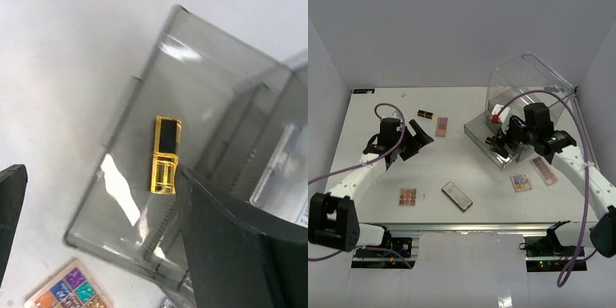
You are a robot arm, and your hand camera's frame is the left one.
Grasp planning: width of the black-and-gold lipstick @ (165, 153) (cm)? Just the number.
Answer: 2.5
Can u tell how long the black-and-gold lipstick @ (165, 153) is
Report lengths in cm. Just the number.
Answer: 7.4
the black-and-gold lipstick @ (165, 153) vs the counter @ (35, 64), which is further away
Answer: counter
